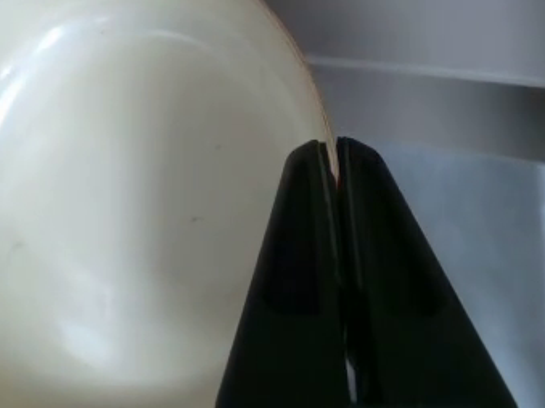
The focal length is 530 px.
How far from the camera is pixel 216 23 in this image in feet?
0.49

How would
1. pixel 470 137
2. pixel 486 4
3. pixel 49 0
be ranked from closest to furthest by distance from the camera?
pixel 49 0 → pixel 486 4 → pixel 470 137

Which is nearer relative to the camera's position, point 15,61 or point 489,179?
point 15,61

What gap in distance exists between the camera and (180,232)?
166 millimetres

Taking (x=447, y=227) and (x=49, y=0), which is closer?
(x=49, y=0)

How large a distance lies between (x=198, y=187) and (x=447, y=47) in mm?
362

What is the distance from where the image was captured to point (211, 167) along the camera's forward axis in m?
0.16

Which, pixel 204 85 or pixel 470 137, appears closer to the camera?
pixel 204 85

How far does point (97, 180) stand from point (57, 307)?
43 millimetres

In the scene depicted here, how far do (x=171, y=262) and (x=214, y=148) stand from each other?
0.04m

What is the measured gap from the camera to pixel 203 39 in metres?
0.15

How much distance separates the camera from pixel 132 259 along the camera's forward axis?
17.0cm

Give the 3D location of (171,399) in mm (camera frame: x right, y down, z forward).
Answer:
(-30, 58, 162)

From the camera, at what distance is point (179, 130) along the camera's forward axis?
16.4 cm

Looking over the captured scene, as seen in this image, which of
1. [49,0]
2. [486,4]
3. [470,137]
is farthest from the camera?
[470,137]

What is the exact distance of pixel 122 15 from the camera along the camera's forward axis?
161 millimetres

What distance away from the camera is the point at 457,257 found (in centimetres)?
80.2

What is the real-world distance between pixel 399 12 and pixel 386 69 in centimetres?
5.4

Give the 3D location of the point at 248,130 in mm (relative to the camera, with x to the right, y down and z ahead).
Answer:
(-7, -22, 155)

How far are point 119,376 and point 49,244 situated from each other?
48 millimetres

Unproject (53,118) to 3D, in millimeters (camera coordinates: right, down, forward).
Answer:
(-72, -29, 176)

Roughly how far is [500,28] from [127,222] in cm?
39.1

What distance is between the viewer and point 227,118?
157 millimetres
